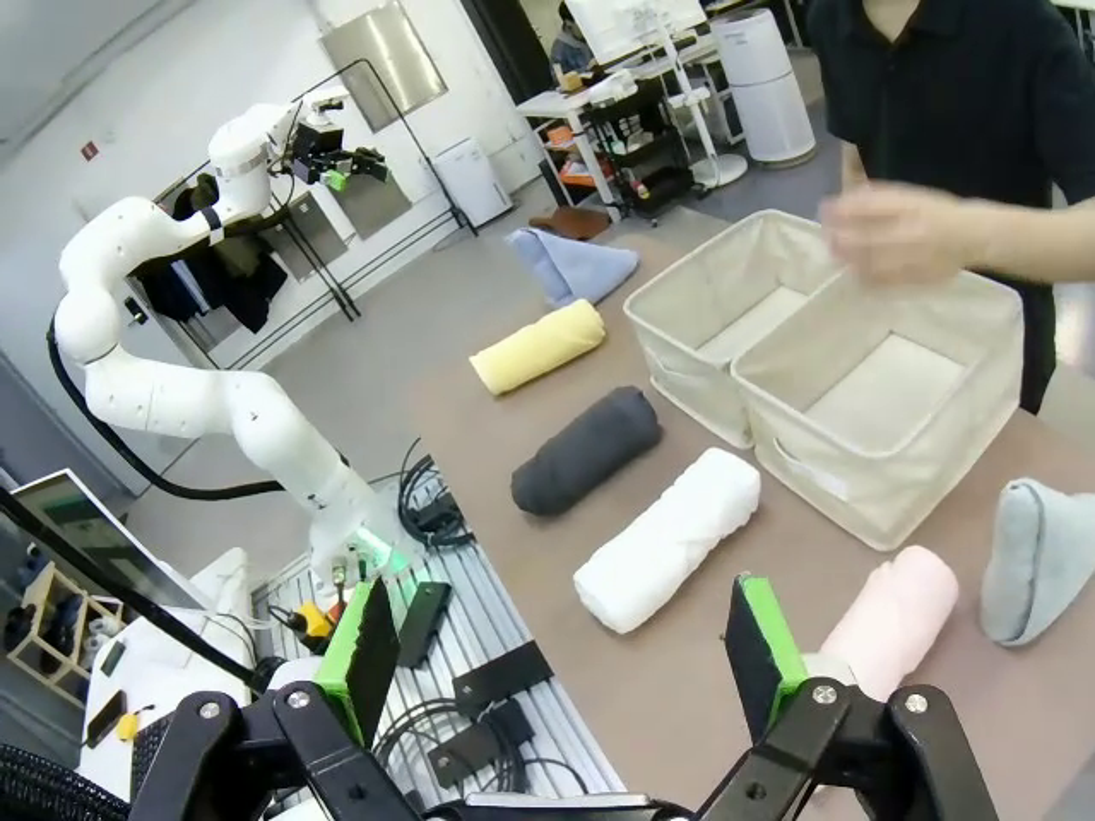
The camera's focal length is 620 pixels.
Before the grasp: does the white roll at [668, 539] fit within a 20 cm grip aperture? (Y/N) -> Y.
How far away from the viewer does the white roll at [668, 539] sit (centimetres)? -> 60.8
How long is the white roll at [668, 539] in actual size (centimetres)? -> 22.0
